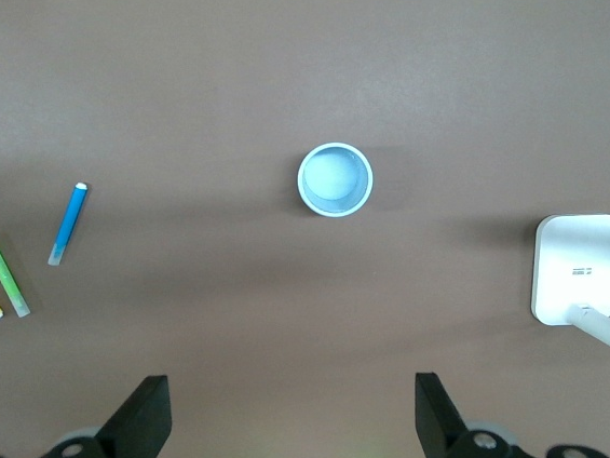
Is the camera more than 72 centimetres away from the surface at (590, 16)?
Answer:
no
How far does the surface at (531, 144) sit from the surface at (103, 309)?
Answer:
Around 68.2 centimetres, point to point.
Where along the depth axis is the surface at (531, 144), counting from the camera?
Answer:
Somewhere near 57.6 centimetres.
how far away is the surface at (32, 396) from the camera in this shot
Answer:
I'd estimate 68.9 centimetres.
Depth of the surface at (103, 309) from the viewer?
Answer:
Its depth is about 65.3 centimetres.
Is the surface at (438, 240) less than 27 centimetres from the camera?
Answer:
no
